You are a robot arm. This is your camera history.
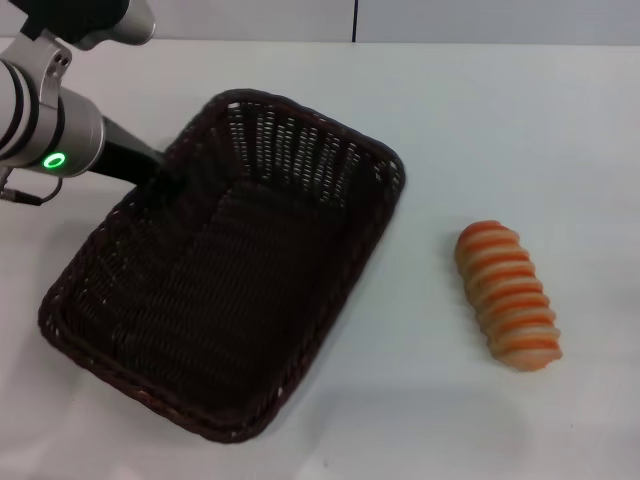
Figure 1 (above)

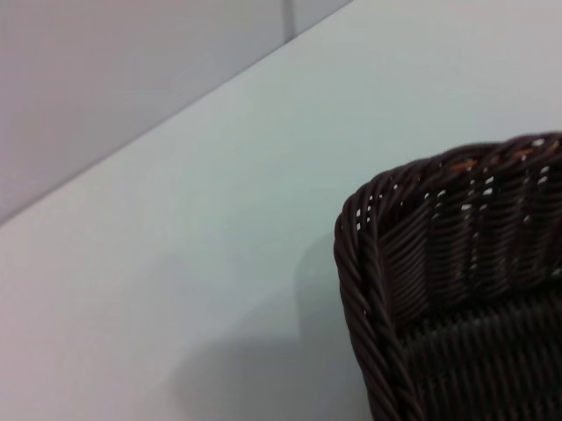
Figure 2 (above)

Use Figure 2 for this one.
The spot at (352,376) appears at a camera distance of 297 millimetres.
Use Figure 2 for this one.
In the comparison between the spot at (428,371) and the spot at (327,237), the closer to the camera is the spot at (428,371).
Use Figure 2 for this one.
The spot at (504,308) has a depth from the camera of 312 millimetres.
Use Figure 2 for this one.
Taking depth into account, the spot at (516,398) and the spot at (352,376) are 85 millimetres apart.
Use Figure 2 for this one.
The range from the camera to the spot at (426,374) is 297 millimetres.
